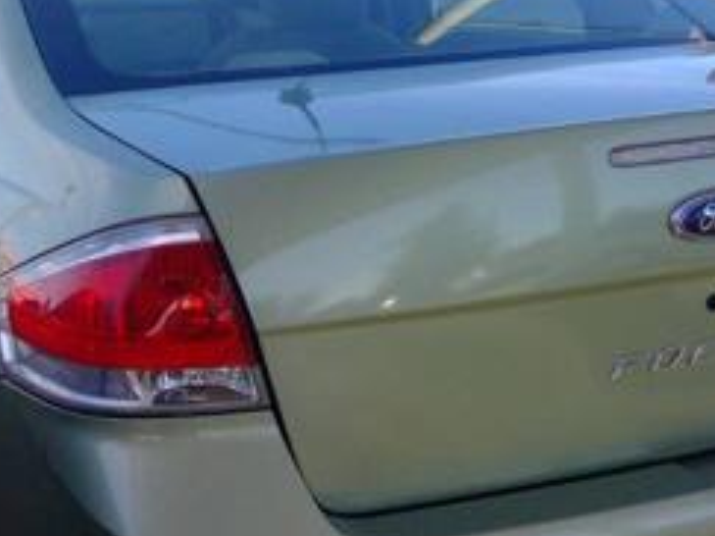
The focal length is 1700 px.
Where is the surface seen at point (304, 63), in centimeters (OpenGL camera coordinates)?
(-9, 34, -285)

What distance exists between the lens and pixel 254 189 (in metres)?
2.21

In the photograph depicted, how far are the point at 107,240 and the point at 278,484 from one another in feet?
1.27

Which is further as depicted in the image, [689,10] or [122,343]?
[689,10]

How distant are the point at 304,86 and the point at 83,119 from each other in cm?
37

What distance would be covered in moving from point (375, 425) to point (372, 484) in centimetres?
8

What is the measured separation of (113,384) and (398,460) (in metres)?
0.39

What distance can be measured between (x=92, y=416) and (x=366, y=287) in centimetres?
39

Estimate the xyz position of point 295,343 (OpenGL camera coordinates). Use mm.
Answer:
(-80, -97, -2202)

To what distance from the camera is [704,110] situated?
246cm

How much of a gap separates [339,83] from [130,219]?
573 millimetres

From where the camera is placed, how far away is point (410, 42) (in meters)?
2.97

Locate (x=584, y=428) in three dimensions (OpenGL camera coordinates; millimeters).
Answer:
(316, -224, -2392)

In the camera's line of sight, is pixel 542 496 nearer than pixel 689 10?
Yes

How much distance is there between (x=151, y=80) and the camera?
2.69 m

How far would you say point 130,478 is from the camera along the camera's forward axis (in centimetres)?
215

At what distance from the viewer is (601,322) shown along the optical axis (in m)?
2.37

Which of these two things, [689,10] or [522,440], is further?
[689,10]

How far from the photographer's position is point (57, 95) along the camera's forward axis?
8.39 feet

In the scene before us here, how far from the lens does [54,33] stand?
272cm

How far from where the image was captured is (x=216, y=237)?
2191 millimetres
